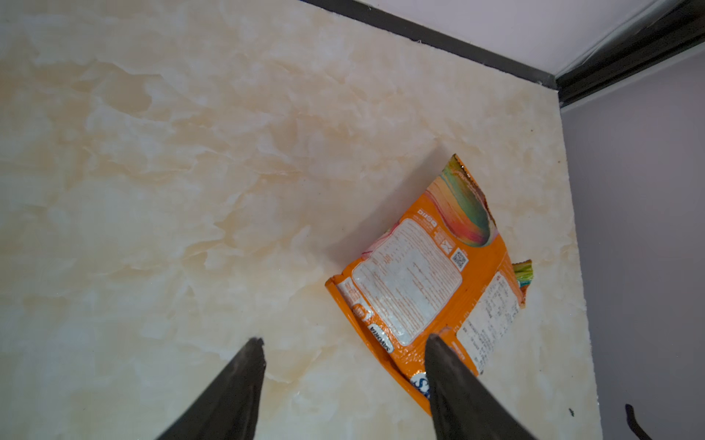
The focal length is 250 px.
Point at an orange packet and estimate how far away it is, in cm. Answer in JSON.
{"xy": [431, 280], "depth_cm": 17.1}
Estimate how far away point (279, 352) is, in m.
0.16
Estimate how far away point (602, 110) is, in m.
0.32
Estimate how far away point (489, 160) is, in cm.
25.9
